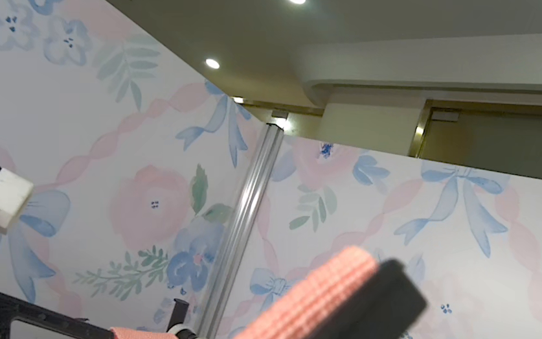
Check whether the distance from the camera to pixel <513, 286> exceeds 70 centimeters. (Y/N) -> N
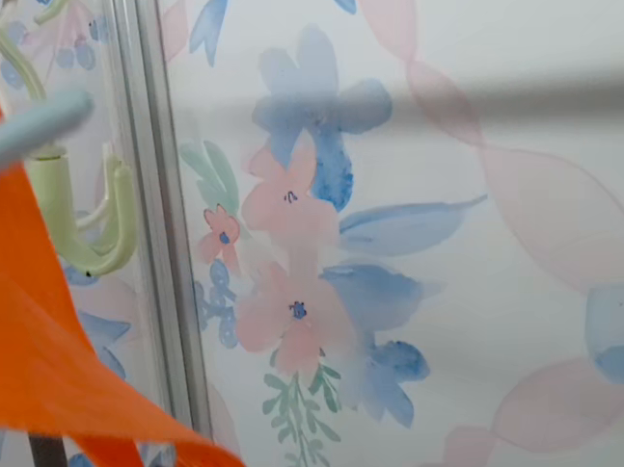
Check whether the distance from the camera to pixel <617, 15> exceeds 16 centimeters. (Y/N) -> Y
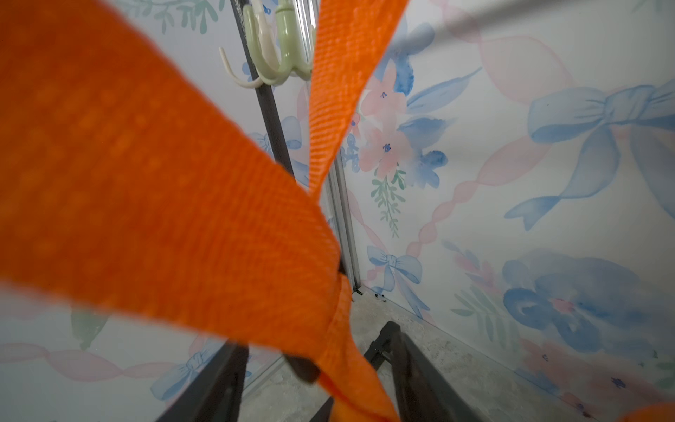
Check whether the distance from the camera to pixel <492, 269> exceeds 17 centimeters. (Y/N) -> Y
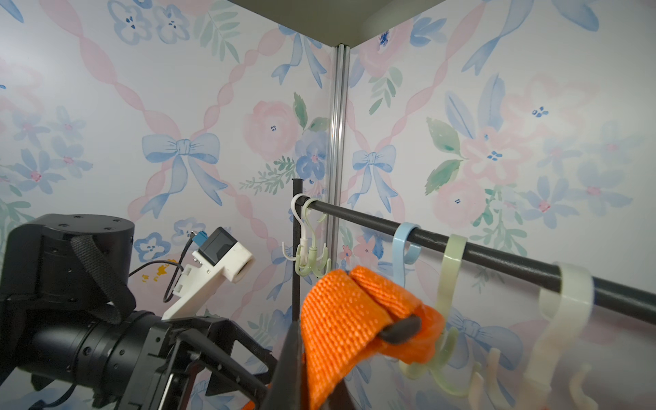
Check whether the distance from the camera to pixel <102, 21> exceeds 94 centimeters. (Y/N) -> N
